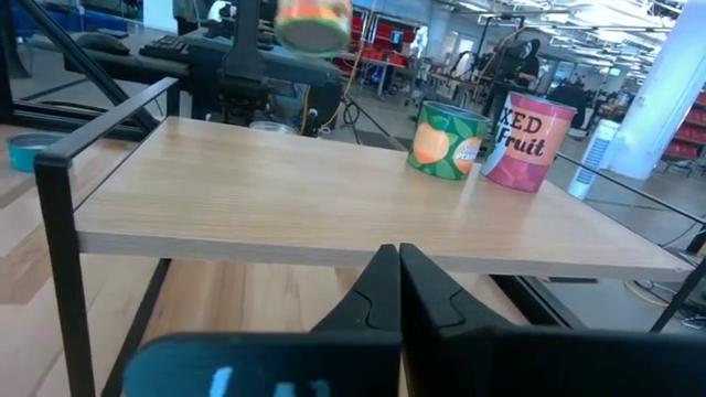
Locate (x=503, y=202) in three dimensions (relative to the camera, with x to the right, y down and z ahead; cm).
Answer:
(13.4, 0.0, 32.1)

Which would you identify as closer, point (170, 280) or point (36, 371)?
point (36, 371)

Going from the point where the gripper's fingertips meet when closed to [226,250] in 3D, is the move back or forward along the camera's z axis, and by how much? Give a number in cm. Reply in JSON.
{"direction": "forward", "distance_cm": 7.4}

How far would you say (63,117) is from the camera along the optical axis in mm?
615

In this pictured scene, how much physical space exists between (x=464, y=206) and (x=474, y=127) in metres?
0.087

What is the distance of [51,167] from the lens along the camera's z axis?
0.485 feet

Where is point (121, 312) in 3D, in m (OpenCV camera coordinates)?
(-0.207, 0.098, 0.311)

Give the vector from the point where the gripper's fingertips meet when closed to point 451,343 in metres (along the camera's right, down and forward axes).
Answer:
(0.005, 0.004, -0.052)

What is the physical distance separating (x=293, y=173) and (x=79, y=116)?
0.591 metres

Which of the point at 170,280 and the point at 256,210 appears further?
the point at 170,280

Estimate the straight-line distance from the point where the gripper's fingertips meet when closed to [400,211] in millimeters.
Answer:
151

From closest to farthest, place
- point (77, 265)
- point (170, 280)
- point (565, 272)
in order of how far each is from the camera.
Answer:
point (77, 265) < point (565, 272) < point (170, 280)

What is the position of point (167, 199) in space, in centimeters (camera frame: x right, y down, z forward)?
(-11.0, -0.2, 20.6)

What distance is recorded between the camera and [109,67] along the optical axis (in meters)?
0.963

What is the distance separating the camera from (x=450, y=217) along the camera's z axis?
26.7 cm

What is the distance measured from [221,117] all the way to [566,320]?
0.628 m

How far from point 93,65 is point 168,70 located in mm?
349

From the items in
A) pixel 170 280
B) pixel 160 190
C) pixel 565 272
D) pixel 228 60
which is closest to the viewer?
pixel 160 190

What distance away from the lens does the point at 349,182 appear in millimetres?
287

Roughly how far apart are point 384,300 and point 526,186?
344mm

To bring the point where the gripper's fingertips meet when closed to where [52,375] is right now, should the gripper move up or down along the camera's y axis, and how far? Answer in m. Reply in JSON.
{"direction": "down", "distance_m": 0.098}

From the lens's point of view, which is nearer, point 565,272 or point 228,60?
point 565,272

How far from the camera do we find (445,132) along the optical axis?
335 millimetres

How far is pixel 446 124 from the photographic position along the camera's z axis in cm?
33.3

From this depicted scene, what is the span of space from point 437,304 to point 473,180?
1.043ft

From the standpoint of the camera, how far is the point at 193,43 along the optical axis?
3.244 feet

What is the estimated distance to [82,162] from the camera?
520 millimetres
